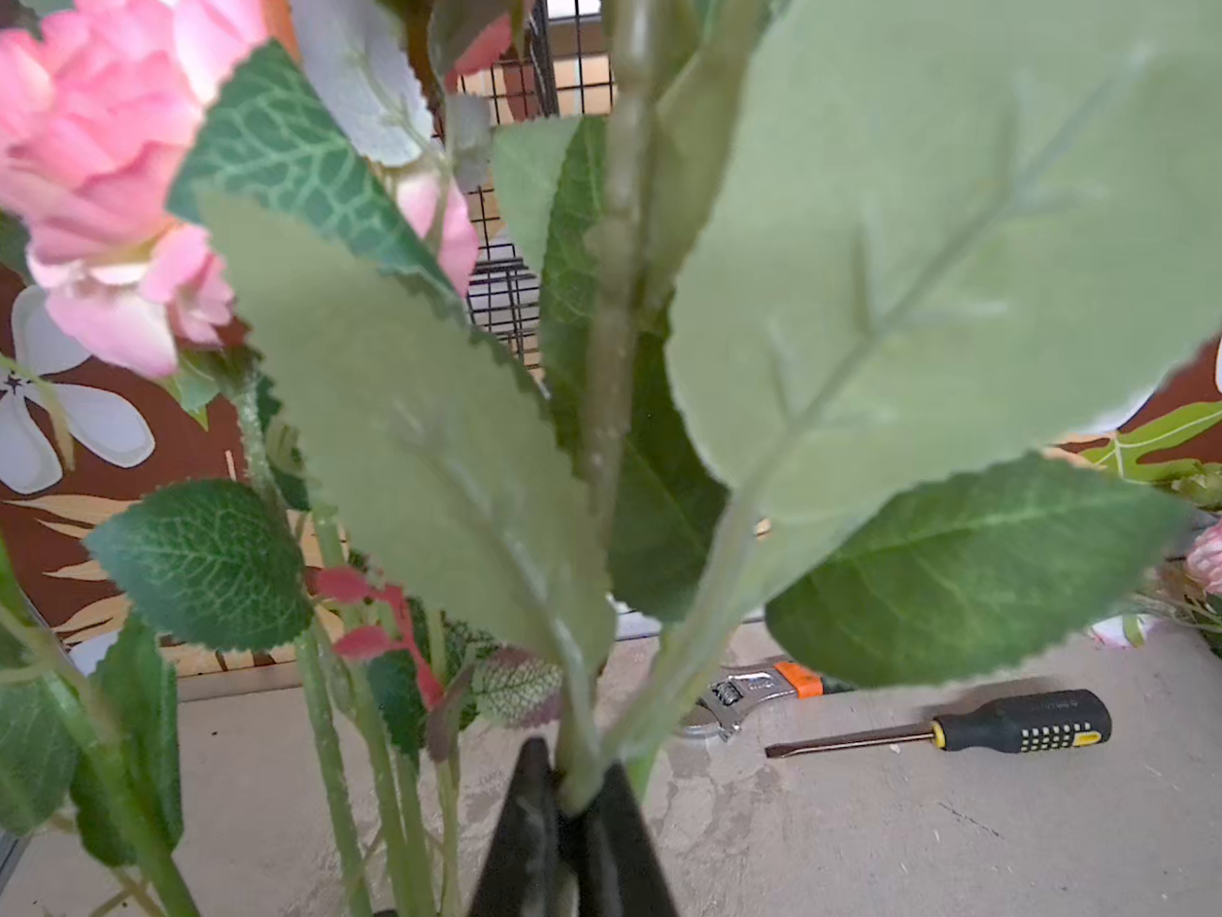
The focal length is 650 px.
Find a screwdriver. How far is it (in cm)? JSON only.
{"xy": [1039, 722], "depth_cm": 36.9}
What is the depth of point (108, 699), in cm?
12.7
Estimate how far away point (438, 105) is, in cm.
11.7
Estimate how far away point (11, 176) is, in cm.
8.6
